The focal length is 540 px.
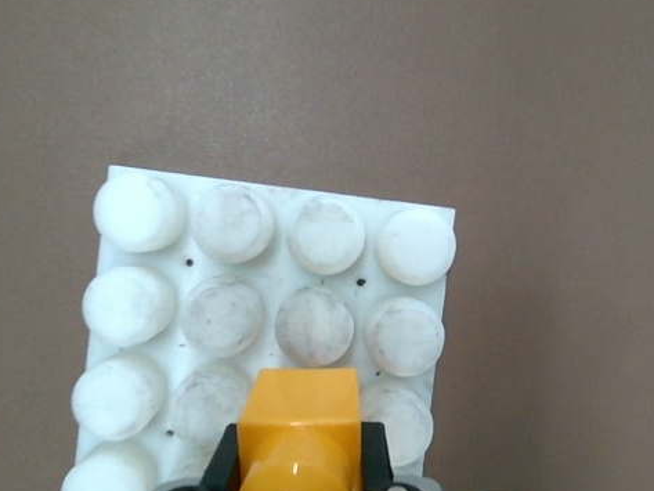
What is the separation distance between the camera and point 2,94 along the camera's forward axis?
0.649 feet

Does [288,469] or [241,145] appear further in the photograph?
[241,145]

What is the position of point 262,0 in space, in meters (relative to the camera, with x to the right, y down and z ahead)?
(-0.024, -0.092, 0.202)

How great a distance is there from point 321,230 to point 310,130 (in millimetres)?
47

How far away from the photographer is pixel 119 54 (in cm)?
20.0

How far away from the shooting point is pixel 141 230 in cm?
17.9

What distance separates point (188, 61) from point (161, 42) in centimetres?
1.2

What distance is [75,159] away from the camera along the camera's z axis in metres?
0.199

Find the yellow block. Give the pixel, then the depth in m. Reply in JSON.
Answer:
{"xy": [296, 466], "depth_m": 0.122}

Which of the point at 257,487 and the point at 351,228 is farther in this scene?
the point at 351,228

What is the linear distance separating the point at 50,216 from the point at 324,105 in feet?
0.360

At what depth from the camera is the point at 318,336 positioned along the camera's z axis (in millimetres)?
180

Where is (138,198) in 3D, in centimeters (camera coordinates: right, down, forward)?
(-6.2, -1.5, 17.8)

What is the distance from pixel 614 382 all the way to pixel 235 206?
0.539ft

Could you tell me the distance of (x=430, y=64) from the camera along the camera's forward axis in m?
0.206

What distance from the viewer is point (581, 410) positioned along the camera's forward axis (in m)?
0.210

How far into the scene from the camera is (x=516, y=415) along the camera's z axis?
8.23 inches
